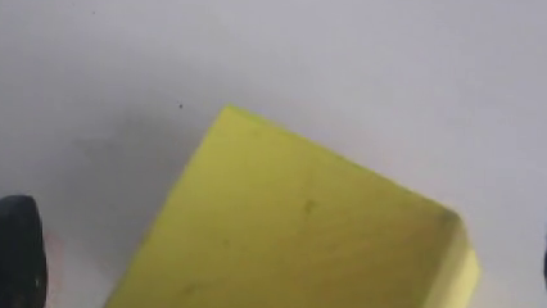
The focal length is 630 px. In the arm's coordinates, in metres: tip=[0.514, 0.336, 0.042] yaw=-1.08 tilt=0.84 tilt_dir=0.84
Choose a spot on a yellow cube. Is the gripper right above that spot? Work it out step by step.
Yellow cube: pixel (288, 272)
Going straight down, the gripper lands at: (307, 244)
Error right in the picture ≈ -0.004 m
Error up in the picture ≈ -0.005 m
Picture right, in the arm's axes = (cos(yaw), sin(yaw)) = (cos(-1.08), sin(-1.08)) = (0.471, -0.882)
Picture up, in the arm's axes = (-sin(yaw), cos(yaw)) = (0.882, 0.471)
Move = error right × picture right + error up × picture up = -0.004 × (0.471, -0.882) + (-0.005) × (0.882, 0.471) = (-0.006, 0.001) m
Goal = tip + move = (0.514, 0.336) + (-0.006, 0.001) = (0.508, 0.337) m
Distance to move = √((-0.006)² + 0.001²) = 0.006 m
Lined up (within 0.02 m)? 0.006 < 0.02, so yes
